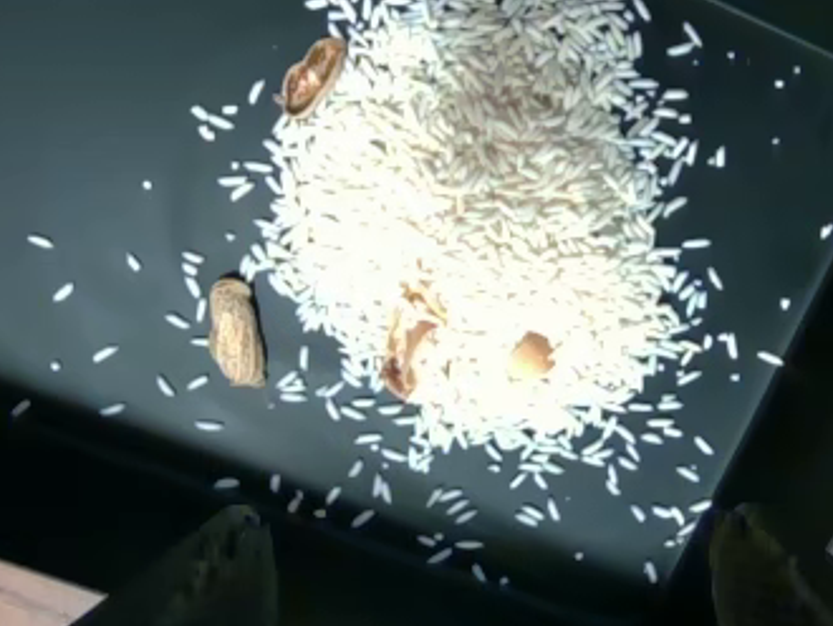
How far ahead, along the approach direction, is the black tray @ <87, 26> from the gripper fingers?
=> 12.7 cm.
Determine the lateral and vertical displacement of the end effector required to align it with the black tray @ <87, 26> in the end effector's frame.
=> Left: 9.5 cm, then up: 3.7 cm.
